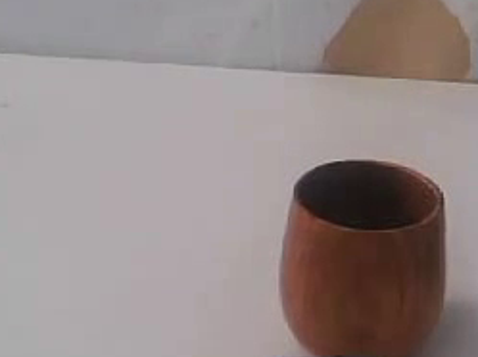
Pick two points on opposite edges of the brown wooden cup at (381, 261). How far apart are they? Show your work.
Actual size ≈ 6.9 cm
Opposite edges: (281, 261), (444, 261)
Size in pixels = 444 − 281 = 163 px
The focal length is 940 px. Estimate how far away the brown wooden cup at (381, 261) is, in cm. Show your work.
Distance = focal length × actual size ÷ size in pixels = 940 × 6.9 ÷ 163 = 39.8 cm
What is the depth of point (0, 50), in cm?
73.3
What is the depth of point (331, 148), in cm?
61.2
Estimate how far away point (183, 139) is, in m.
0.61
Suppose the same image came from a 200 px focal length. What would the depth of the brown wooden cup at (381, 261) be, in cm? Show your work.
Distance = focal length × actual size ÷ size in pixels = 200 × 6.9 ÷ 163 = 8.5 cm
